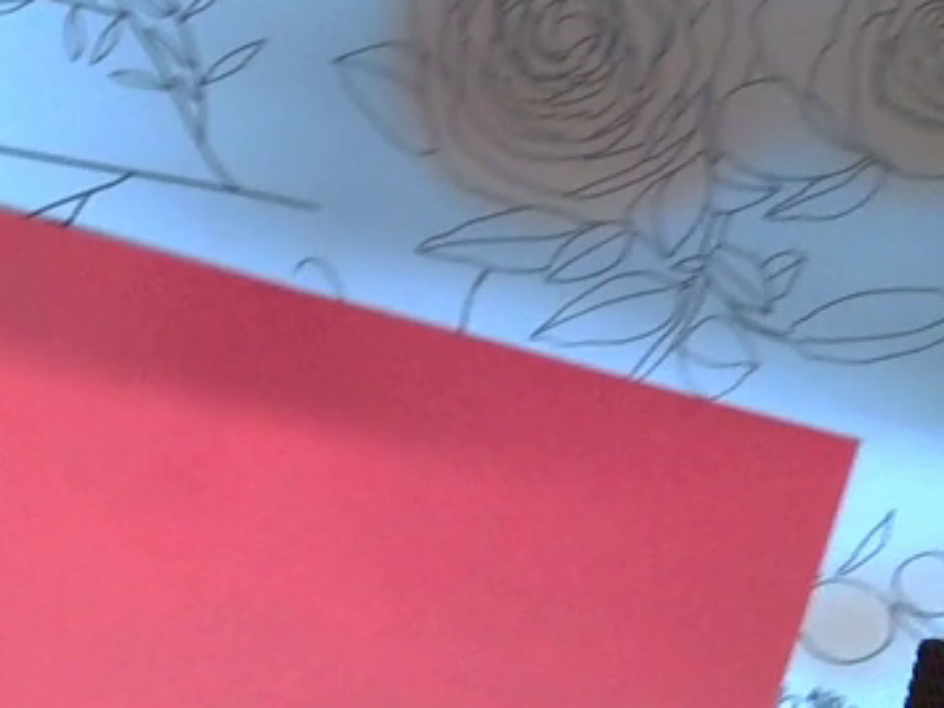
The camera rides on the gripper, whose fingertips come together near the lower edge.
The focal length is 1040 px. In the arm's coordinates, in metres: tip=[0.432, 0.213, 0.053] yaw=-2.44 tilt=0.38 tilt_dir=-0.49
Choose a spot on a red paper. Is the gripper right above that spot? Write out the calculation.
Red paper: at (285, 611)
Spot straight below the gripper: (442, 555)
Offset right in the picture ≈ -0.021 m
Offset up in the picture ≈ -0.009 m
Picture right, in the arm's axes = (cos(yaw), sin(yaw)) = (cos(-2.44), sin(-2.44)) = (-0.764, -0.645)
Picture up, in the arm's axes = (-sin(yaw), cos(yaw)) = (0.645, -0.764)
Move = offset right × picture right + offset up × picture up = -0.021 × (-0.764, -0.645) + (-0.009) × (0.645, -0.764) = (0.010, 0.020) m
Goal = tip + move = (0.432, 0.213) + (0.010, 0.020) = (0.442, 0.233) m
Length of the move = √(0.010² + 0.020²) = 0.022 m
Lined up (within 0.02 m)? 0.022 ≥ 0.02, so no
